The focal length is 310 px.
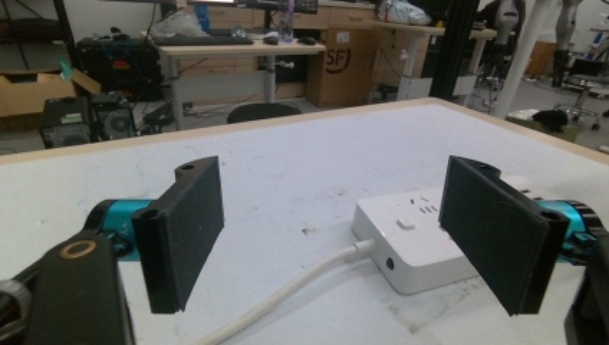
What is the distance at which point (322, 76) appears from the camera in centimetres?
261.3

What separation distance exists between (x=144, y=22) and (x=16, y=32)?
0.834 metres

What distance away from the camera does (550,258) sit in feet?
0.217

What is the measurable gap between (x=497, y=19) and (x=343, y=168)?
2051 mm

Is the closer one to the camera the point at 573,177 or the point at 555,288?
the point at 555,288

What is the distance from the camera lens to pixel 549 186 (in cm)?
39.7

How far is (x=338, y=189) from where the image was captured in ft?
1.162

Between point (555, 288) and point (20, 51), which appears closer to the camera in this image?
point (555, 288)

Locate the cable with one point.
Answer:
(286,292)

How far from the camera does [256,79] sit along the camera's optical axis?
197.6 centimetres

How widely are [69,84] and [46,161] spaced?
6.597 feet

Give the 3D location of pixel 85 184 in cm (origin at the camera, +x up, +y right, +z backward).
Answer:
(-1.3, -23.2, -32.8)

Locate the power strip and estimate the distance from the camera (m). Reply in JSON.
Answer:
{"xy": [424, 237], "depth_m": 0.244}

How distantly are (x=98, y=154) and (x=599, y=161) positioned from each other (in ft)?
2.350

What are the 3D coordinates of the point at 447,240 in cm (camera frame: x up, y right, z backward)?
(-5.4, 11.2, -24.4)

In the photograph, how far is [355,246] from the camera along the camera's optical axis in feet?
0.823

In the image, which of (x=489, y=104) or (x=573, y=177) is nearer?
(x=573, y=177)

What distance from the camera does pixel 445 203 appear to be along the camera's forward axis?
0.365ft

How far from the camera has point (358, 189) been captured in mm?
357
